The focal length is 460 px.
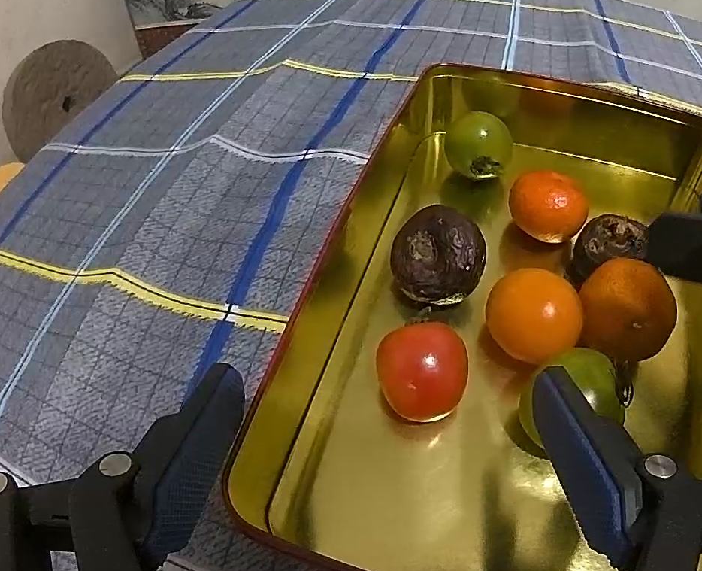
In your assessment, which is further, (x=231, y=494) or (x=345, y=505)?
(x=345, y=505)

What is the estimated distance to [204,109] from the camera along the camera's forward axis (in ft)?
1.047

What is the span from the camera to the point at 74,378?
17.9 cm

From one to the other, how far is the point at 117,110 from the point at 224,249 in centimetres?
22.1

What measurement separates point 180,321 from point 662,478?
0.193 meters

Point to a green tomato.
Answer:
(589, 387)

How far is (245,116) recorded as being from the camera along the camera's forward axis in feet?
0.941

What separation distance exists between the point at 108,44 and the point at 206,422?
1788 mm

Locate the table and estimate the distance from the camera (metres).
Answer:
(143, 205), 0.247 metres

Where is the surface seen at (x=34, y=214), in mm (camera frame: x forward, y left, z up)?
(266, 223, 44)

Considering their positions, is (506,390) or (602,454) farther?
(506,390)

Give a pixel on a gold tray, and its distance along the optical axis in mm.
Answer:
(460, 514), 141 mm

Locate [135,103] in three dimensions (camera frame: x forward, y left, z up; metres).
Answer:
(0.343, 0.187, 0.150)

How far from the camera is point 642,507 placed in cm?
6.2

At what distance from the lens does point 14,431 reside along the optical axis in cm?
16.3

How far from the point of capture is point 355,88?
0.311m

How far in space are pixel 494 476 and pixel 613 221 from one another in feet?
0.381

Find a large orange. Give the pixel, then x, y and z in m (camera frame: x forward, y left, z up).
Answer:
(627,308), at (0.144, -0.099, -0.010)

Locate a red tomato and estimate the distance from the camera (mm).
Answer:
[422,369], 146 mm

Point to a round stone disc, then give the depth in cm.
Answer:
[54, 99], 118.2 cm

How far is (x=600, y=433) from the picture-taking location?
79 millimetres

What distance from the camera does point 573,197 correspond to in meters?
0.185

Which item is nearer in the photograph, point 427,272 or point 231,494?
point 231,494
